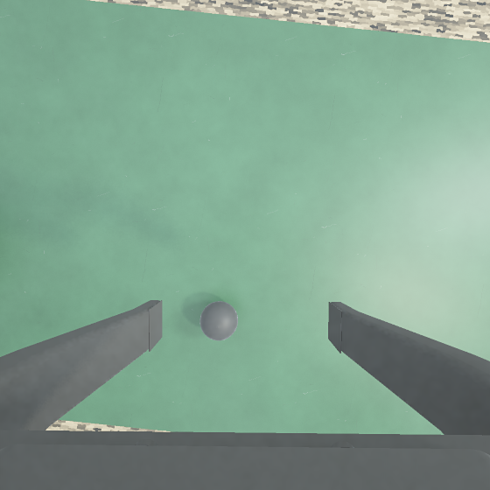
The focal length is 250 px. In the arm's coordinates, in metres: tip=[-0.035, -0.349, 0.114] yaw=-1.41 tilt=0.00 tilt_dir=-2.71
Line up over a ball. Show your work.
Ball: at (219, 320)
Where the gripper would land: (245, 277)
Error right in the image ≈ -0.028 m
Error up in the image ≈ -0.039 m
Image right, in the arm's axes = (cos(yaw), sin(yaw)) = (cos(-1.41), sin(-1.41)) = (0.160, -0.987)
Image up, in the arm's axes = (-sin(yaw), cos(yaw)) = (0.987, 0.160)
Move = error right × image right + error up × image up = -0.028 × (0.160, -0.987) + (-0.039) × (0.987, 0.160) = (-0.043, 0.021) m
Target = tip + move = (-0.035, -0.349) + (-0.043, 0.021) = (-0.078, -0.328) m
Distance to move = √((-0.043)² + 0.021²) = 0.048 m
Lined up before the move (within 0.02 m)? 0.048 ≥ 0.02, so no
